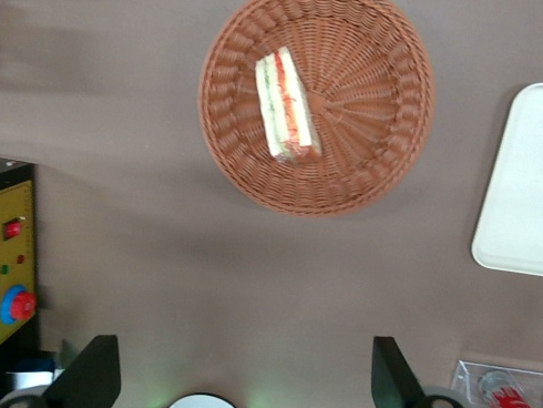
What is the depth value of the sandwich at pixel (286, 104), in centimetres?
50.0 cm

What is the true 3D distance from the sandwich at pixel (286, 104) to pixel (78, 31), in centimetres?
32.1 cm

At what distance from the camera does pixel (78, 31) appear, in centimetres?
59.3 cm

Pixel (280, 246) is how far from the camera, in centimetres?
65.5 cm

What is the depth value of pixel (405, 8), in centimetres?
54.7 cm

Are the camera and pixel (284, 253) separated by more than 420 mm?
Yes

